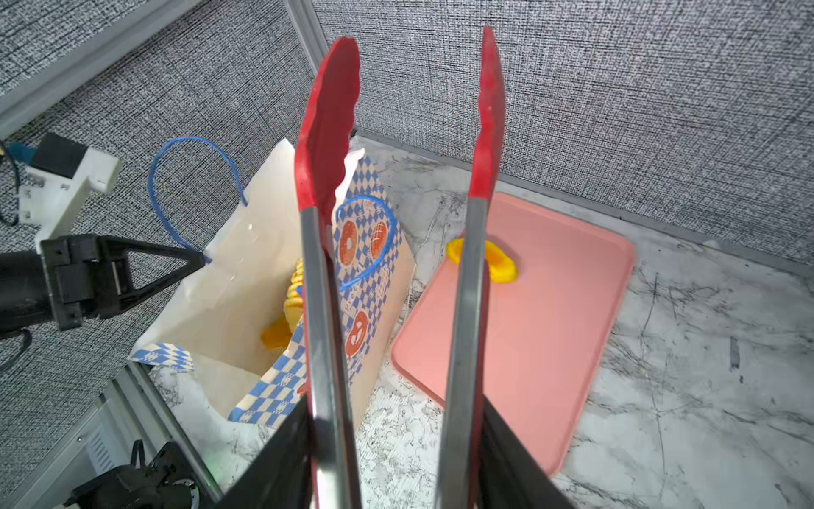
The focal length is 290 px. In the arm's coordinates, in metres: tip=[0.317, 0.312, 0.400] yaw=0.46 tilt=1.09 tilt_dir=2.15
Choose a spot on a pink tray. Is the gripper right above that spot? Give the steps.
Pink tray: at (552, 313)
Spot straight below the gripper: (452, 444)
Error right in the picture ≈ 0.178 m
Error up in the picture ≈ 0.161 m
Picture right, in the arm's axes = (cos(yaw), sin(yaw)) = (cos(0.46), sin(0.46)) = (0.896, 0.444)
Picture up, in the arm's axes = (-sin(yaw), cos(yaw)) = (-0.444, 0.896)
Move = error right × picture right + error up × picture up = 0.178 × (0.896, 0.444) + 0.161 × (-0.444, 0.896) = (0.088, 0.223) m
Goal = tip + move = (0.317, 0.312) + (0.088, 0.223) = (0.405, 0.535) m
Distance to move = √(0.088² + 0.223²) = 0.240 m
Lined up (within 0.02 m)? 0.240 ≥ 0.02, so no
